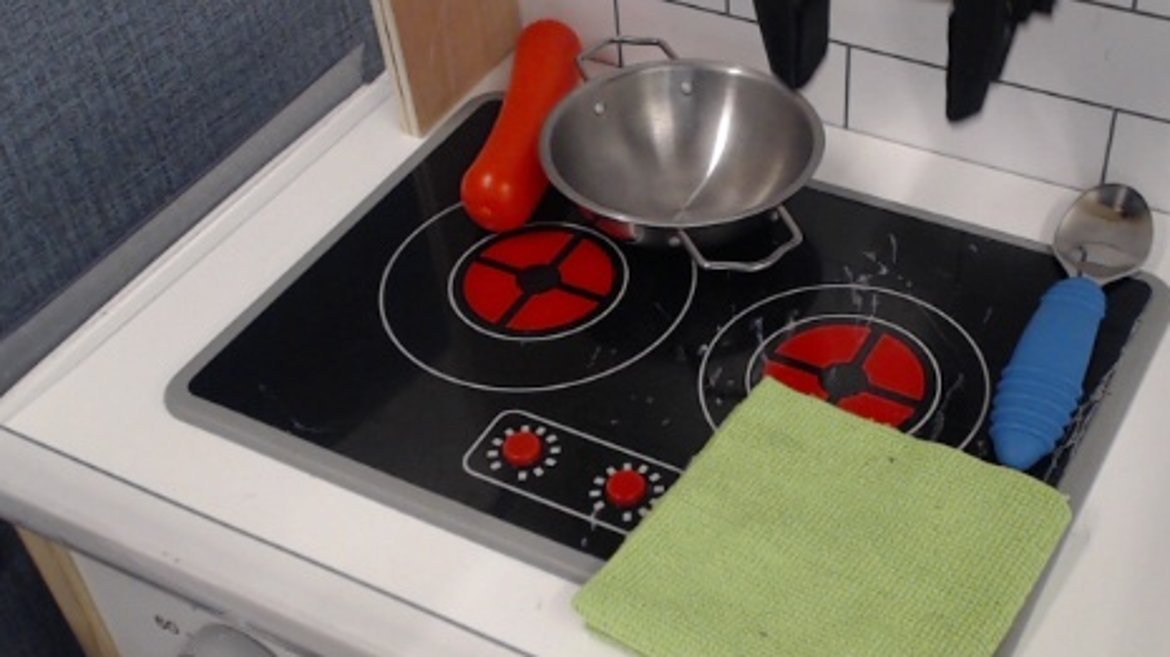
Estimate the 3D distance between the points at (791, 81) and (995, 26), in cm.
7.3
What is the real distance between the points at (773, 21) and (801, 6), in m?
0.010
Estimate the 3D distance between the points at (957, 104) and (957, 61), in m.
0.016
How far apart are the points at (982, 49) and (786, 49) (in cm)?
6.4
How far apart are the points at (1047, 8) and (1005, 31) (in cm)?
1.3
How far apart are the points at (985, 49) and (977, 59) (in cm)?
0.5
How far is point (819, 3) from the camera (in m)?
0.485
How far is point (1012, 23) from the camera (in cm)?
44.9
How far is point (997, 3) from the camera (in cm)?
43.4
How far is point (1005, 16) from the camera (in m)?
0.438
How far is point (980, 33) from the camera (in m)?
0.443
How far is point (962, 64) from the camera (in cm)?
45.3
